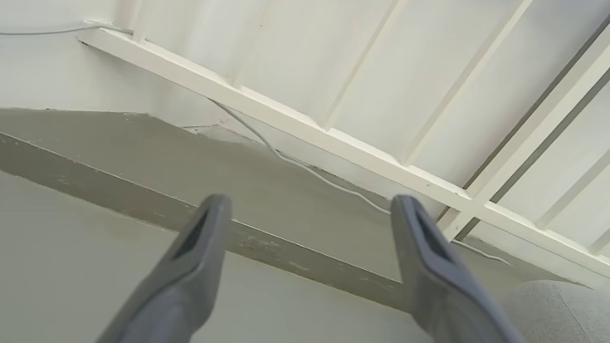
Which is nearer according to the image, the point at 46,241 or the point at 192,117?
the point at 46,241

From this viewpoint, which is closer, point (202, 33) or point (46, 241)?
point (46, 241)

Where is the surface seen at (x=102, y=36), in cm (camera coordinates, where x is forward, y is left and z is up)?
(69.8, 35.3, 23.6)

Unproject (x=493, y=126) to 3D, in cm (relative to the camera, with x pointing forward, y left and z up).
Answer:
(111.6, -51.2, 12.2)

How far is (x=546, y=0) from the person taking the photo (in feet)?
3.094

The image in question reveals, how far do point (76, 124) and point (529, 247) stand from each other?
1263mm

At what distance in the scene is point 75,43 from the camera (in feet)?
2.296

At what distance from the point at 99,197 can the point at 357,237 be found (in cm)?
53.6

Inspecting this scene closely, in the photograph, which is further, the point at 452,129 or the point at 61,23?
the point at 452,129

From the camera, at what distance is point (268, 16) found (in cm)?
70.3

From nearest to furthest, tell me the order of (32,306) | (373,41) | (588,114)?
1. (32,306)
2. (373,41)
3. (588,114)

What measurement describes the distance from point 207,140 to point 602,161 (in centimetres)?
88.9

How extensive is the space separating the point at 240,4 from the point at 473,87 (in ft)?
2.013

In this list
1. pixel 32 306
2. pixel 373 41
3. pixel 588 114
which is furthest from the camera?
pixel 588 114

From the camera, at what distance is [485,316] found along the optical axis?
75 millimetres

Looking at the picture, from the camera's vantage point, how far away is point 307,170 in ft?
3.427

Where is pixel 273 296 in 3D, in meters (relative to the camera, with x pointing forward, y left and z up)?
(0.748, 0.059, -0.234)

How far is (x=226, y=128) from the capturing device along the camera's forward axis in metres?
1.022

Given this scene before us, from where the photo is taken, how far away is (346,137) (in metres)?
0.846

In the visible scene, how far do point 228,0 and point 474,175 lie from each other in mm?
824

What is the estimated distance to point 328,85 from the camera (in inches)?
40.84

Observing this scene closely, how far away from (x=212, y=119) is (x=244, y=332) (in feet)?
1.778

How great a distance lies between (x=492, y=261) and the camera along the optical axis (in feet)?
3.775
